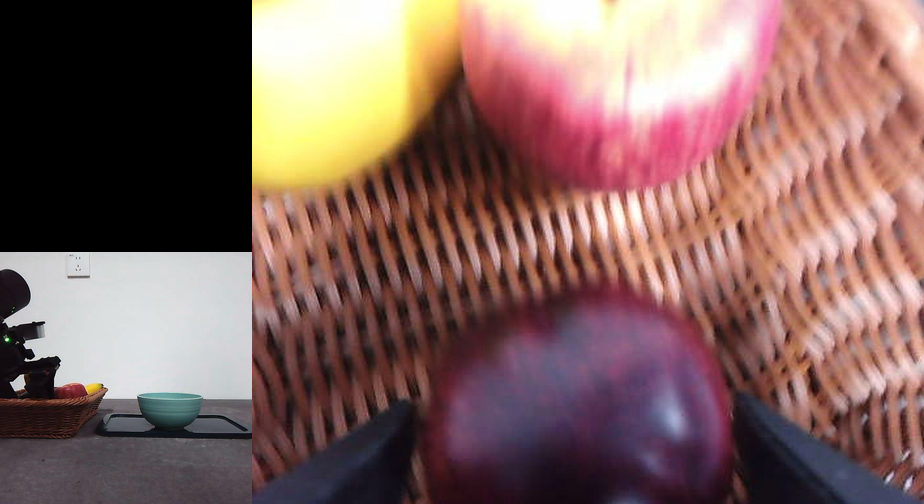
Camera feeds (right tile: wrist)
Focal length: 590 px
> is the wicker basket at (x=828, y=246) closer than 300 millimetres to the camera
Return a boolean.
true
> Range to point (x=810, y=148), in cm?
14.8 centimetres
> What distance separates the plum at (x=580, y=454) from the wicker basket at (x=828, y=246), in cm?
9.0 centimetres
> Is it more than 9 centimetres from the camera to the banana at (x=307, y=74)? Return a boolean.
true
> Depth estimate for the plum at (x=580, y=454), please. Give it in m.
0.091 metres
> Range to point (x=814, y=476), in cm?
8.7 centimetres
